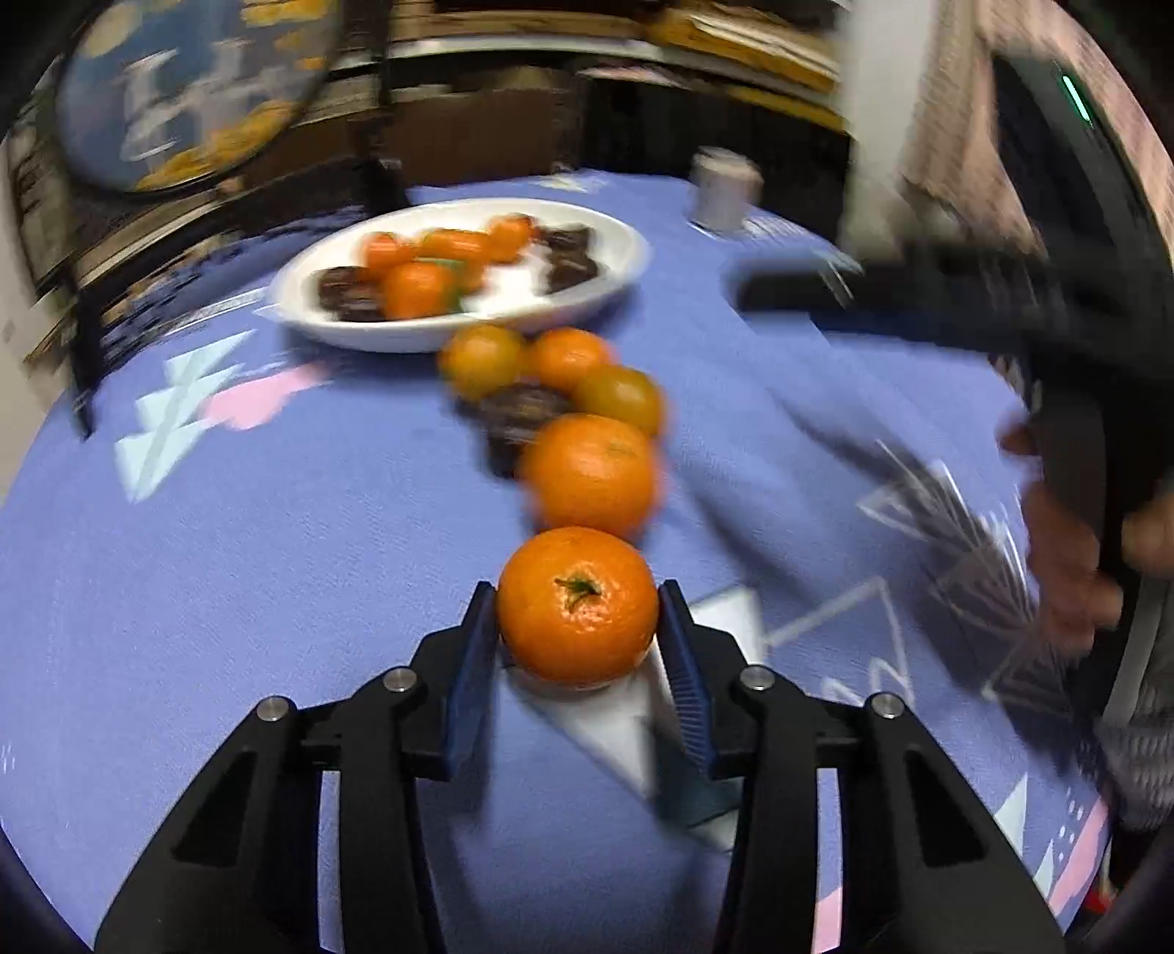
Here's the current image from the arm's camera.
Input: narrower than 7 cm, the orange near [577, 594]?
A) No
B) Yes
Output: B
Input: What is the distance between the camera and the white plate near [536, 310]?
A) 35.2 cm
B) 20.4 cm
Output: B
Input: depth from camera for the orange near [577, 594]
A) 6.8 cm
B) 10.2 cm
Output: B
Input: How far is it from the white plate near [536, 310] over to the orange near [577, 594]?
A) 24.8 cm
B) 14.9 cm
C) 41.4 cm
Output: B
